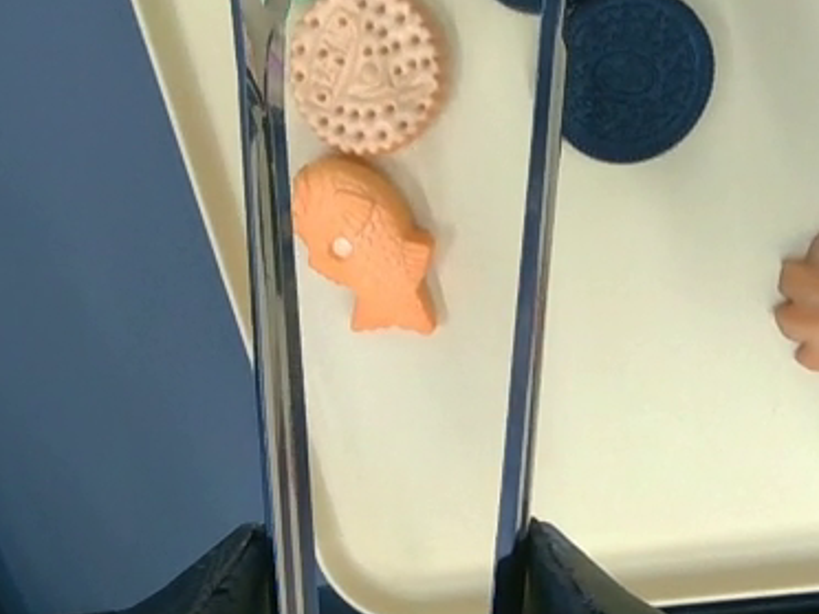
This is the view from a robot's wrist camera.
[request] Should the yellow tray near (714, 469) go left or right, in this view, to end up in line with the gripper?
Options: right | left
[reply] left
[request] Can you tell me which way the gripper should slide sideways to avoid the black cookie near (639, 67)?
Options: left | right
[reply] left
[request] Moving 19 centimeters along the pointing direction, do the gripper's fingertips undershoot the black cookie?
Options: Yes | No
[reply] No
